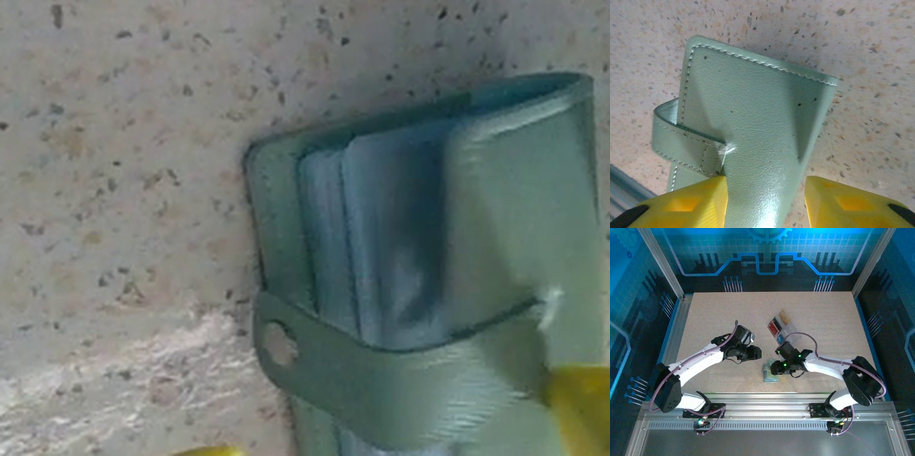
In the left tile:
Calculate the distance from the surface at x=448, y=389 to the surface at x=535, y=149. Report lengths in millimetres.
52 millimetres

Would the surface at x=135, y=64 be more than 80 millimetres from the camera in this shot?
yep

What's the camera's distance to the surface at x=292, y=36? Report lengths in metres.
0.197 metres

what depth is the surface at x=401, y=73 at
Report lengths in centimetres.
21.0 centimetres

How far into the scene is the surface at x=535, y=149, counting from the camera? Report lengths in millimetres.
185 millimetres

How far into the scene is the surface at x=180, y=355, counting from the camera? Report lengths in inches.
8.1 inches

